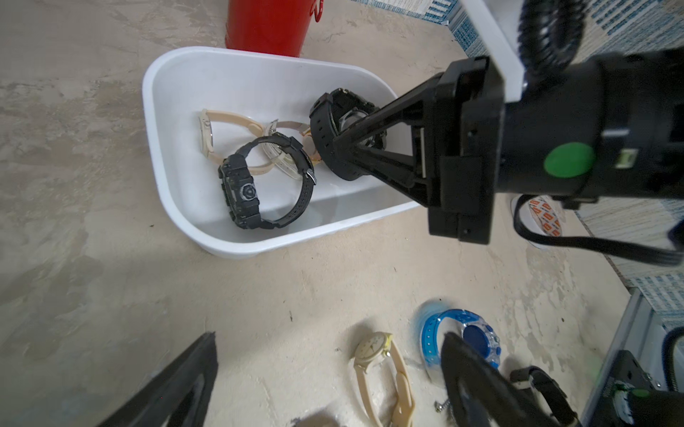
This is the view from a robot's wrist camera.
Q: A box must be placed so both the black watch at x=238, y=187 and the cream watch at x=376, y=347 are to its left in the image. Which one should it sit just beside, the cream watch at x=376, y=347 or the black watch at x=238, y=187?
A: the cream watch
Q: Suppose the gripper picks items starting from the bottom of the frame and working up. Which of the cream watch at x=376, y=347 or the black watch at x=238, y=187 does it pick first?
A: the cream watch
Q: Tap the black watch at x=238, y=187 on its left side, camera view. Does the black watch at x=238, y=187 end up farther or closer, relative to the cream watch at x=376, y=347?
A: closer
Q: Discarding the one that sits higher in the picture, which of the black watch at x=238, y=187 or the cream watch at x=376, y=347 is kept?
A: the cream watch
